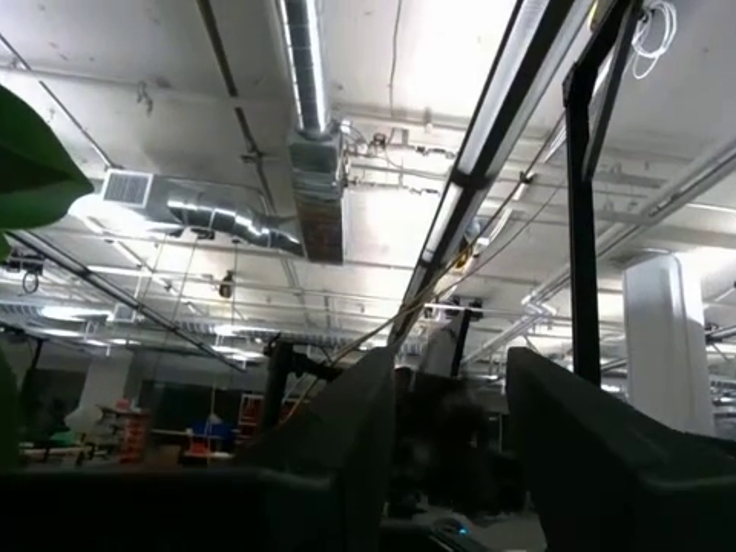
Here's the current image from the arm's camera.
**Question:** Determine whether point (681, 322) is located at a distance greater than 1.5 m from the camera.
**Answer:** yes

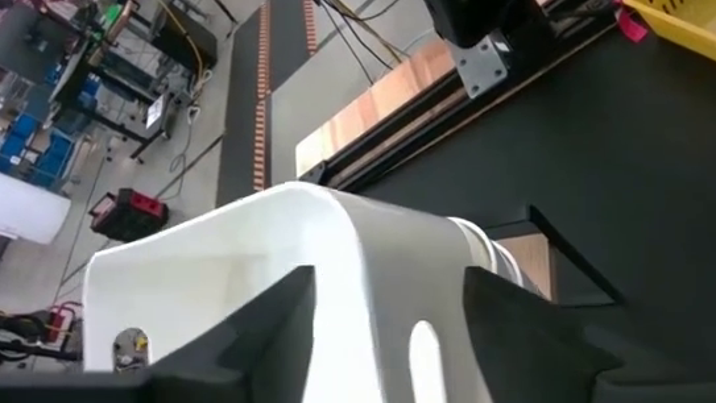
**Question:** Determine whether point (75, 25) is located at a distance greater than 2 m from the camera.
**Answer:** yes

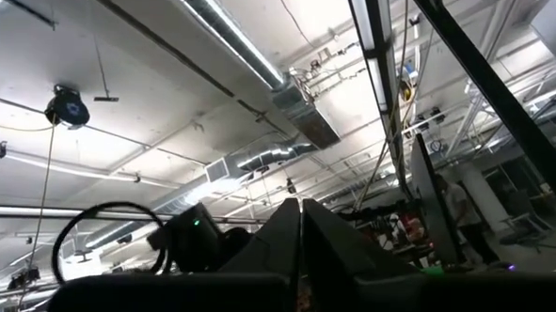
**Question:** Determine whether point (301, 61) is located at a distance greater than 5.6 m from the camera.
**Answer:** no

